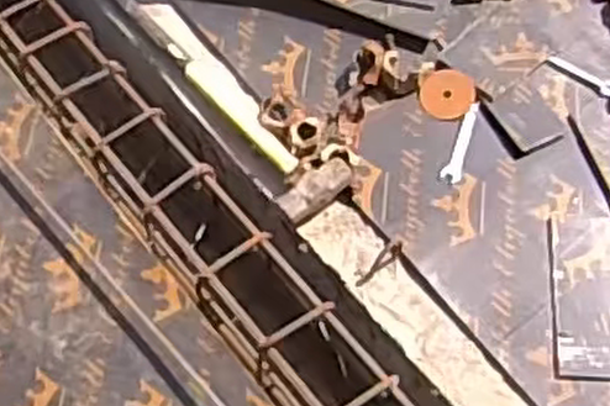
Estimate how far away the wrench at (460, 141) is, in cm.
173.5
